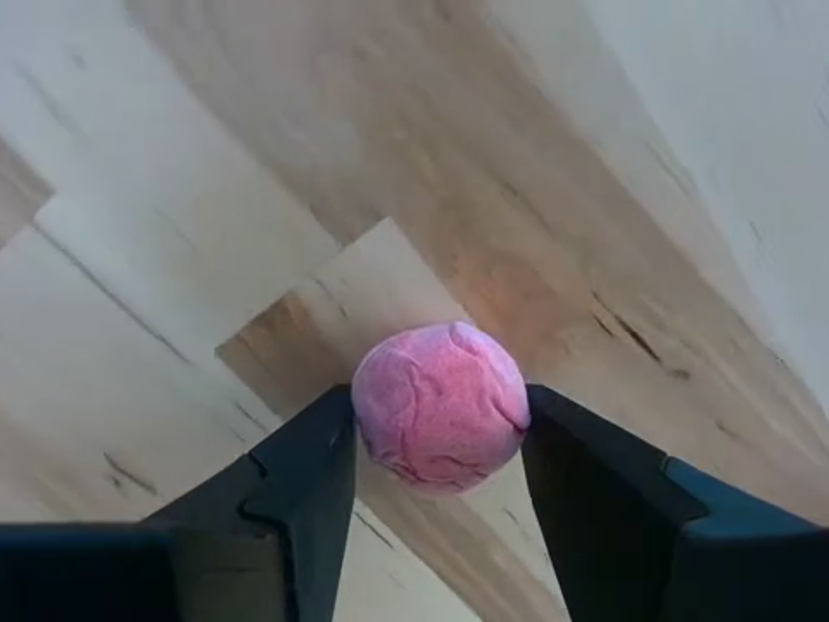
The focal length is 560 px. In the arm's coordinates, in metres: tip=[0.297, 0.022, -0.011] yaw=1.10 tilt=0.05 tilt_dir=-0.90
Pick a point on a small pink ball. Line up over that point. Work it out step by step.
Small pink ball: pixel (441, 401)
Spot straight below the gripper: (450, 414)
Gap right in the picture ≈ -0.002 m
Gap up in the picture ≈ 0.011 m
Picture right, in the arm's axes = (cos(yaw), sin(yaw)) = (cos(1.10), sin(1.10)) = (0.454, 0.891)
Picture up, in the arm's axes = (-sin(yaw), cos(yaw)) = (-0.891, 0.454)
Move = gap right × picture right + gap up × picture up = -0.002 × (0.454, 0.891) + 0.011 × (-0.891, 0.454) = (-0.011, 0.003) m
New position = tip + move = (0.297, 0.022) + (-0.011, 0.003) = (0.286, 0.025) m
Length of the move = √((-0.011)² + 0.003²) = 0.011 m
Lined up to begin with (within 0.02 m)? 0.011 < 0.02, so yes
